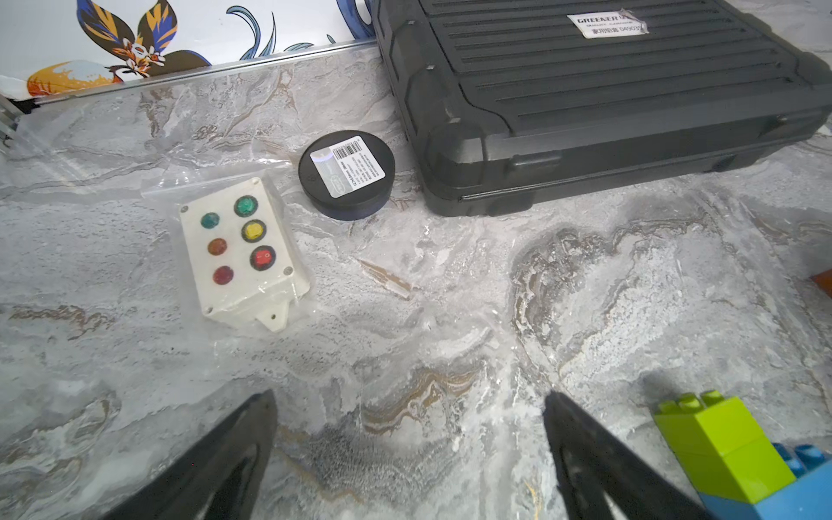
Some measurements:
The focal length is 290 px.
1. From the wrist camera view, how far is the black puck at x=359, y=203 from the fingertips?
Around 167 mm to the black puck.
